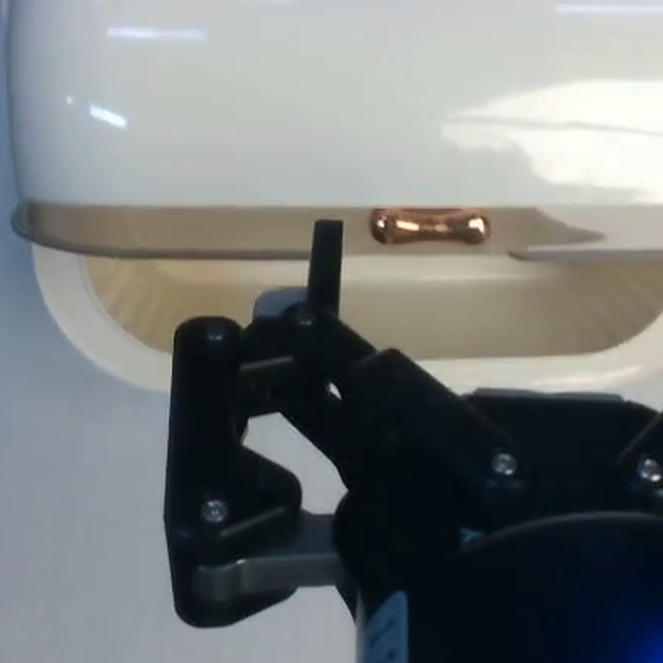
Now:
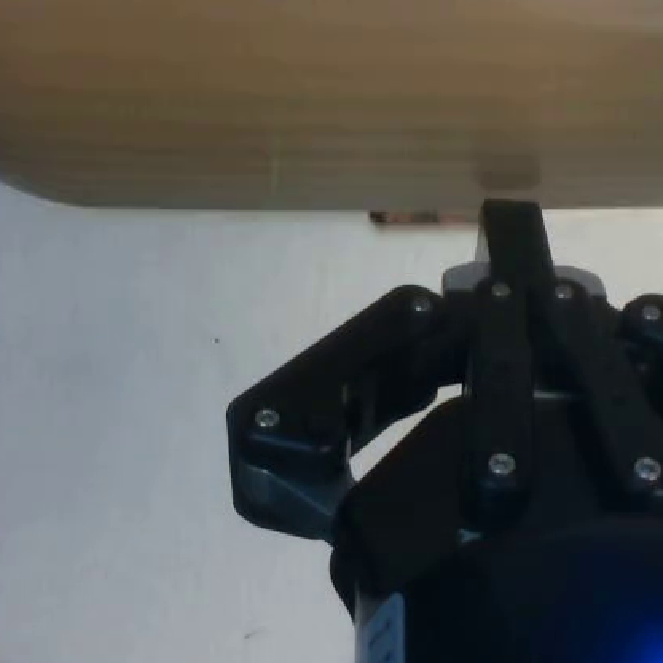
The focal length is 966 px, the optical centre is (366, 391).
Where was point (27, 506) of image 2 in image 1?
[78, 625]
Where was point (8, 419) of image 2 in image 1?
[69, 554]
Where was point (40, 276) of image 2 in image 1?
[105, 441]
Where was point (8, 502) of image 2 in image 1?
[62, 623]
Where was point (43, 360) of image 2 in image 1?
[101, 506]
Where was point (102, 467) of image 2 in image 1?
[140, 592]
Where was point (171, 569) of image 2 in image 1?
out of view
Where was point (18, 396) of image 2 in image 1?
[79, 534]
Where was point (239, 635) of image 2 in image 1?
out of view
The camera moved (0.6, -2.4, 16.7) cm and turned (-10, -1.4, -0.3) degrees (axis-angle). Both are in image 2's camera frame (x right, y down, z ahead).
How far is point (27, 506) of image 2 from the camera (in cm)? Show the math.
In image 1: (78, 625)
Lens distortion: small
Corrected for the turn = (78, 625) rotated by (10, 1.4, 0.3) degrees = (110, 450)
Disparity in x = 110 - 27 = 83 px
Pixels from centre = 110 - 366 = -256 px
Depth = (focal length * move right - pixels from centre * move ahead) / disparity = (966 * 0.6 - (-256) * 16.7) / 83 = (579.6 - (-4275.2)) / 83 = 4854.8 / 83 = 58.5 cm
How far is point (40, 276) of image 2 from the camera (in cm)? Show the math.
In image 1: (105, 441)
Lens distortion: small
Corrected for the turn = (105, 441) rotated by (10, 1.4, 0.3) degrees = (129, 271)
Disparity in x = 129 - 40 = 89 px
Pixels from centre = 129 - 366 = -237 px
Depth = (focal length * move right - pixels from centre * move ahead) / disparity = (966 * 0.6 - (-237) * 16.7) / 89 = (579.6 - (-3957.9)) / 89 = 4537.5 / 89 = 51.0 cm
